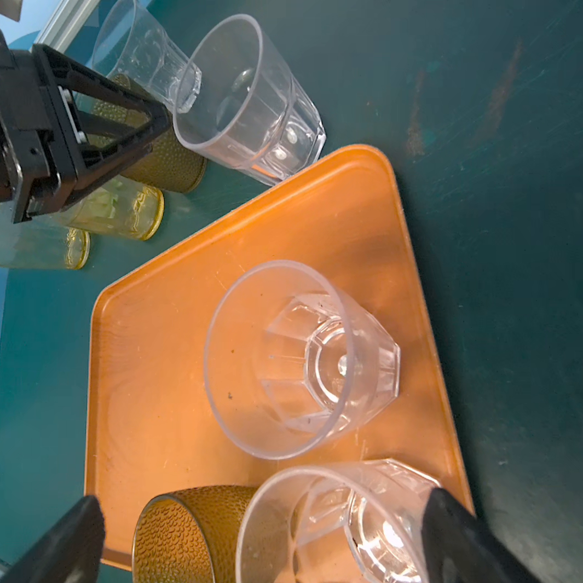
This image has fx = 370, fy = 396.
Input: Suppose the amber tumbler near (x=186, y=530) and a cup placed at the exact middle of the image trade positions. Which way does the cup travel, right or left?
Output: left
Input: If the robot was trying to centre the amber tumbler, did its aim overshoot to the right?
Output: yes
